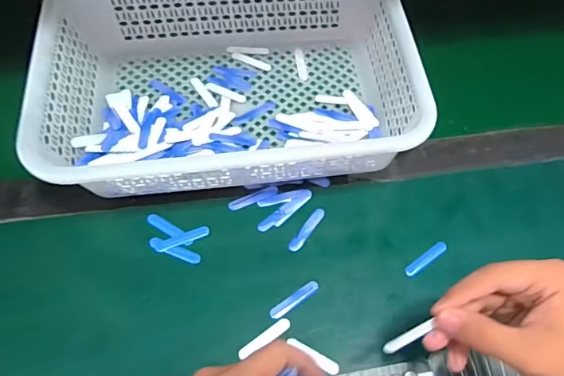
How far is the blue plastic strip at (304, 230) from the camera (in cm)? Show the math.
Edges: (323, 209), (290, 252)
Real size ≈ 5.3 cm
Apparent size = sqrt((323 - 290)^2 + (252 - 209)^2) = 54 px
Focal length ≈ 460 px
Distance from the camera = focal length * real size / apparent size = 460 * 5.3 / 54 = 45.1 cm
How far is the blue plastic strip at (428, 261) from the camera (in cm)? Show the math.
Edges: (406, 275), (446, 243)
Real size ≈ 5.0 cm
Apparent size = sqrt((446 - 406)^2 + (275 - 243)^2) = 51 px
Distance from the camera = focal length * real size / apparent size = 460 * 5.0 / 51 = 45.1 cm
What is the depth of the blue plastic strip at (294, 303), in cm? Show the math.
Edges: (271, 318), (317, 282)
Real size ≈ 5.3 cm
Apparent size = sqrt((317 - 271)^2 + (318 - 282)^2) = 58 px
Distance from the camera = focal length * real size / apparent size = 460 * 5.3 / 58 = 42.0 cm
